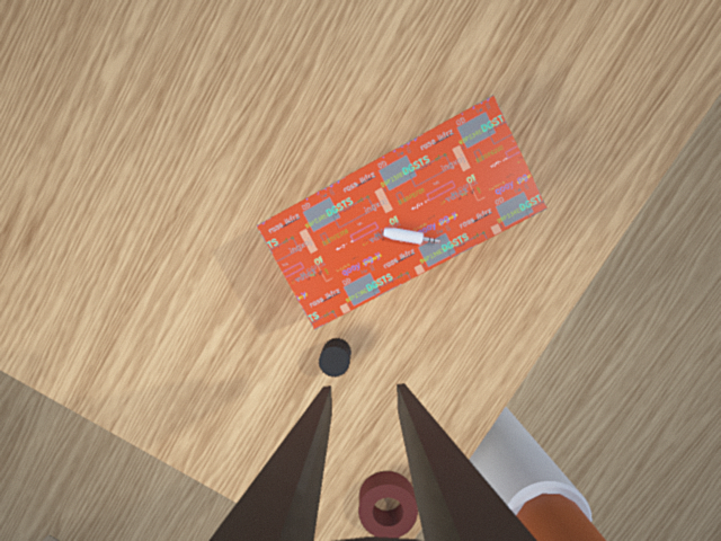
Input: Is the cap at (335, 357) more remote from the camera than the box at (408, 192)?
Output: Yes.
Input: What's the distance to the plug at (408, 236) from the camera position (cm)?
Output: 22.5 centimeters.
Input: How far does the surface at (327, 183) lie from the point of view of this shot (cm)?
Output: 29.9 centimeters.
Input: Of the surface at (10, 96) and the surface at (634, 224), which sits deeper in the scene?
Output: The surface at (634, 224).
